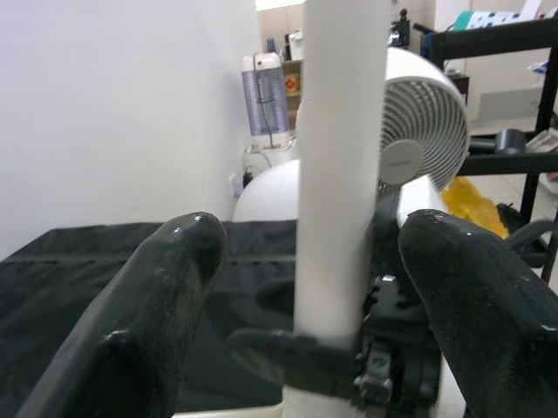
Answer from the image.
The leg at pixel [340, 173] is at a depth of 5.4 inches.
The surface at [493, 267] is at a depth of 2.6 inches.
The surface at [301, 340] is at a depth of 6.2 inches.
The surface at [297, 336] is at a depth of 6.3 inches.
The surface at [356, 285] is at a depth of 6.0 inches.
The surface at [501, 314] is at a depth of 2.4 inches.
